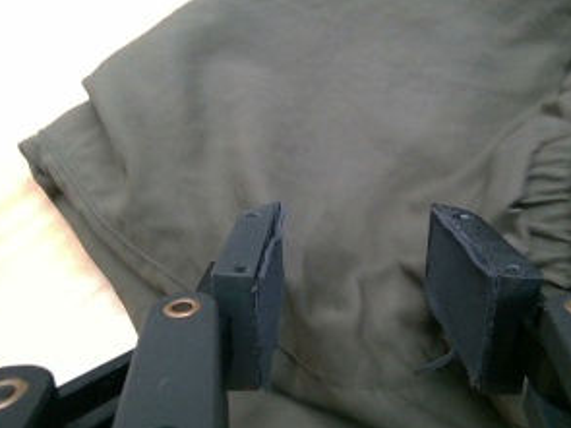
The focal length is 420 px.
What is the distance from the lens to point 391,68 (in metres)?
0.193

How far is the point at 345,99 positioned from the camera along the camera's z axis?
0.600 feet

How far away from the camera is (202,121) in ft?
0.541

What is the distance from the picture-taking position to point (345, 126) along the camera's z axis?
0.176m

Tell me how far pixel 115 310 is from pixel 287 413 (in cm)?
7.2

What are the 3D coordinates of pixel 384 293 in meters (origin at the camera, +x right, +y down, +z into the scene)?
(0.032, 0.025, 0.133)

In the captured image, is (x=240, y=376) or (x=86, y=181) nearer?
(x=240, y=376)

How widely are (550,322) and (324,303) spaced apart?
0.249 feet

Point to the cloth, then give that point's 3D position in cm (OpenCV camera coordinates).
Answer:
(345, 99), at (2.7, -5.0, 18.3)

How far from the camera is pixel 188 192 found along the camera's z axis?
0.141m

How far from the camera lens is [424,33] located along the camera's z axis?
0.205 m

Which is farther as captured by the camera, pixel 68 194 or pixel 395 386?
pixel 68 194

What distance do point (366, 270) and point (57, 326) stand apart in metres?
0.105

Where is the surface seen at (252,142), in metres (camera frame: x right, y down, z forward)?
(-0.012, -0.027, 0.163)

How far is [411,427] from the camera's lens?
0.358 ft

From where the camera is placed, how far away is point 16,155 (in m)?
0.175

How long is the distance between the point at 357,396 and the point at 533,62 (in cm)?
18.0

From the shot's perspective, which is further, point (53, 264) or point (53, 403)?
point (53, 264)
